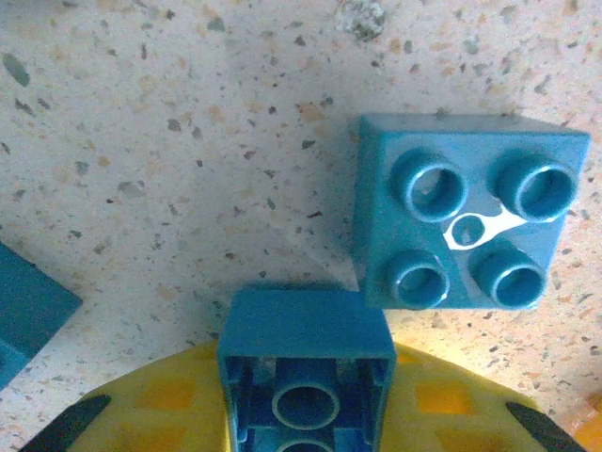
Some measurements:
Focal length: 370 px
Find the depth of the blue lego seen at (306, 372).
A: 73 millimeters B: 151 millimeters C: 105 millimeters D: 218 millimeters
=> A
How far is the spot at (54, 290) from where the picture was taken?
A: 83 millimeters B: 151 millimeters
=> A
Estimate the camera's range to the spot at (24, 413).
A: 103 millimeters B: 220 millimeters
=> A
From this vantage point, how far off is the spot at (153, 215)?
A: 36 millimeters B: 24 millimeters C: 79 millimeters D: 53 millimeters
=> C
